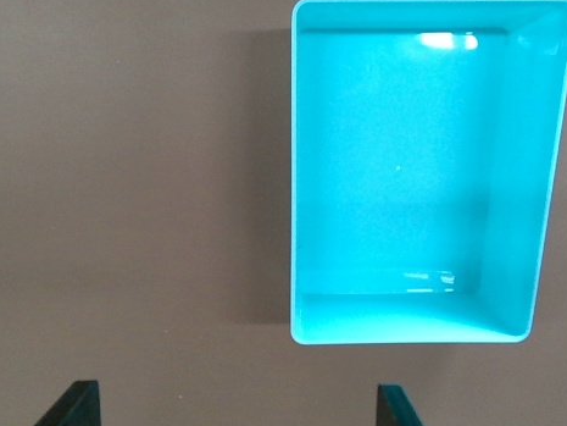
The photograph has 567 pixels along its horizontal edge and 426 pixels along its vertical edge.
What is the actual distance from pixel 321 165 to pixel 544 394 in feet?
1.383

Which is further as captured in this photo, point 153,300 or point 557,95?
point 153,300

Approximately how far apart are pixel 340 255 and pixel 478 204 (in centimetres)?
16.9

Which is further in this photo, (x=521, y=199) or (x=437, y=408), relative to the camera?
(x=437, y=408)

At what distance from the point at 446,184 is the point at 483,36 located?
6.36 inches

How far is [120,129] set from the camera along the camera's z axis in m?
0.517

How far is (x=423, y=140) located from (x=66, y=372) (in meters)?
0.521

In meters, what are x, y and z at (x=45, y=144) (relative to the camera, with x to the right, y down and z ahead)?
(-0.265, -0.076, 0.519)

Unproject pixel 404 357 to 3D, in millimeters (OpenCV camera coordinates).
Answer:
(152, 181, 592)

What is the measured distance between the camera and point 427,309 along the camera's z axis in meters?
0.532

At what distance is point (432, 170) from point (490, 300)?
0.163 metres

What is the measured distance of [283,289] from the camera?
1.861ft

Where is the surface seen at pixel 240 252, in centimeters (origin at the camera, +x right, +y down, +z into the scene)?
(-5.0, 4.6, 55.4)

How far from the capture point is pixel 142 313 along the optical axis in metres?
0.571

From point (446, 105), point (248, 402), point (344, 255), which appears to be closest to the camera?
point (446, 105)

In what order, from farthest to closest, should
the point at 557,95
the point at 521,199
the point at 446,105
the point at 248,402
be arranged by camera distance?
1. the point at 248,402
2. the point at 446,105
3. the point at 521,199
4. the point at 557,95

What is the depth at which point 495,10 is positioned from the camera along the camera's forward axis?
1.425 ft

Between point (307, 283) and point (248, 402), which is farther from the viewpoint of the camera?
point (248, 402)

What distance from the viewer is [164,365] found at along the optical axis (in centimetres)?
58.9

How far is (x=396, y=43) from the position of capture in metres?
0.504

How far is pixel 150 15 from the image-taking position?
1.608ft

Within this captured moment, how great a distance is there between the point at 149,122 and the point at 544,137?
399mm

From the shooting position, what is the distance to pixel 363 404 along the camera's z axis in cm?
60.9
